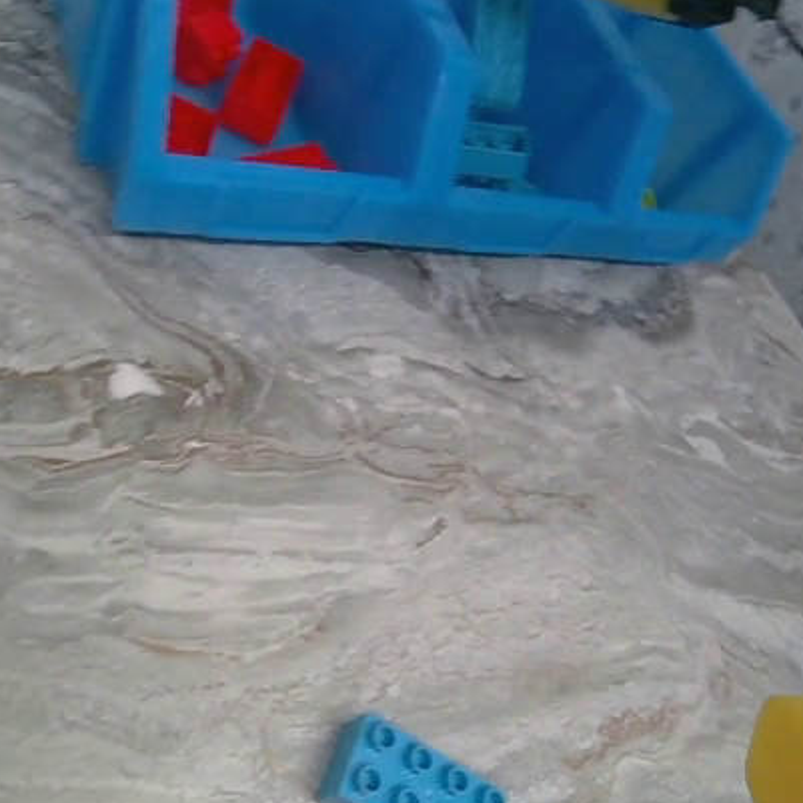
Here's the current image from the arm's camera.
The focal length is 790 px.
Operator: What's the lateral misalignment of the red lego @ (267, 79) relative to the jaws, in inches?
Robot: About 2.0 in left, I think.
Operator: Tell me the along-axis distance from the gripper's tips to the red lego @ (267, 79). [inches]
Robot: 16.2 in ahead.
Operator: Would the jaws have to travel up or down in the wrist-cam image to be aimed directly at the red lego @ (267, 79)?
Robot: Nudge it up.
